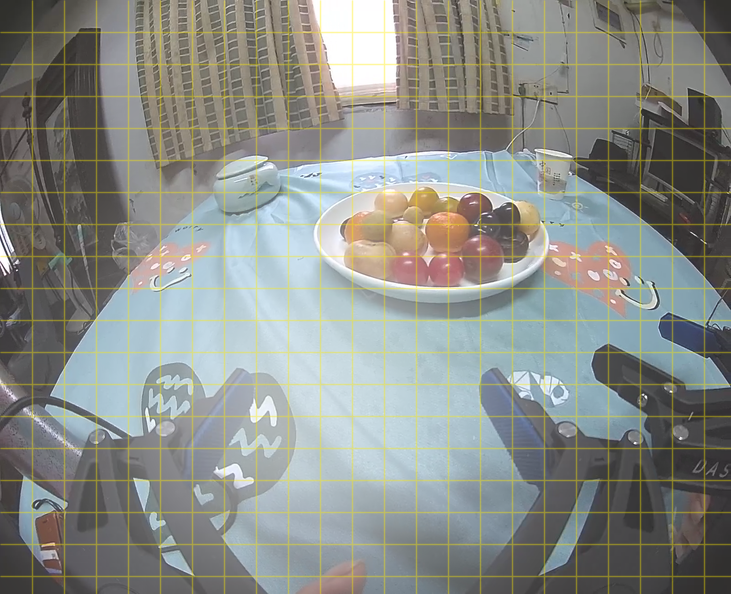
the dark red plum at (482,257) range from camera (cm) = 22.1
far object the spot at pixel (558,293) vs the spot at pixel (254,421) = spot at pixel (558,293)
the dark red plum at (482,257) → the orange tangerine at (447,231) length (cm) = 5.3
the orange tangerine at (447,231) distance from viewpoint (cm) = 26.0
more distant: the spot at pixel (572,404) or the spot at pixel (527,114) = spot at pixel (527,114)
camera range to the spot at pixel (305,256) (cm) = 31.9
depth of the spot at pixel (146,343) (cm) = 22.2
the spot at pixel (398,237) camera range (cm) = 25.3
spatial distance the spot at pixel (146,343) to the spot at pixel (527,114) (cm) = 141.4
